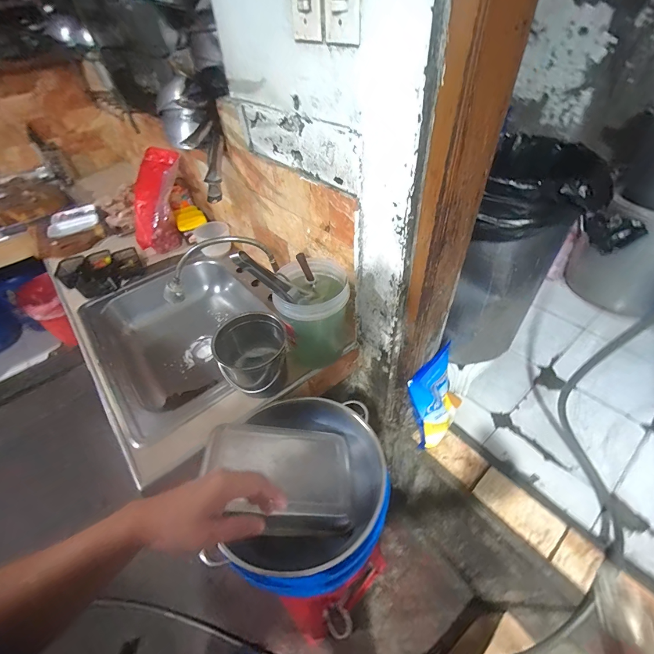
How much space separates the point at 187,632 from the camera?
1.137m

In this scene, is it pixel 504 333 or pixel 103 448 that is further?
pixel 103 448

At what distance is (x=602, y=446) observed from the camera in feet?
3.150

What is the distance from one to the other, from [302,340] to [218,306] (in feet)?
2.215

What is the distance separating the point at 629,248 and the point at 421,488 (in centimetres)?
123.1

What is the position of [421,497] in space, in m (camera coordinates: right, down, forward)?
(0.313, 0.566, 1.072)

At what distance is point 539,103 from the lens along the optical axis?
161.8 cm

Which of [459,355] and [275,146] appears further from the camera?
[459,355]

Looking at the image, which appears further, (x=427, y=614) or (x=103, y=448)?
(x=103, y=448)

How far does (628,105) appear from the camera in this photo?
4.874ft

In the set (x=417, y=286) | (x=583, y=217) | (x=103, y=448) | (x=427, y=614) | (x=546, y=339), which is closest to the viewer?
(x=417, y=286)

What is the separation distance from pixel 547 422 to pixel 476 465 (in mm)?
323

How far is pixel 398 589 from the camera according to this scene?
1.181m

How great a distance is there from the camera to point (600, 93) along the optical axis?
56.76 inches

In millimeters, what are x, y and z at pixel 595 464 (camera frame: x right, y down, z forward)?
(774, 398, 932)

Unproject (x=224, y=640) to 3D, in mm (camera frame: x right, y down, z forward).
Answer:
(-356, 1088, 1122)

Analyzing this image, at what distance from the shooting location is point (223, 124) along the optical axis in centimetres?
82.6

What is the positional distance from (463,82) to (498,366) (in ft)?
3.310

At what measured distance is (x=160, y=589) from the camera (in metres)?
1.214

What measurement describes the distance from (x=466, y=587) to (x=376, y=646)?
0.361 metres

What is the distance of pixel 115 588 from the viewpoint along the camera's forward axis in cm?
119.9

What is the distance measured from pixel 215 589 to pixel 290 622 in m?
0.302

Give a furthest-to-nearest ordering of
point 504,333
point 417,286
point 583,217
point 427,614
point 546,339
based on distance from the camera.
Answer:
point 546,339 → point 427,614 → point 504,333 → point 583,217 → point 417,286
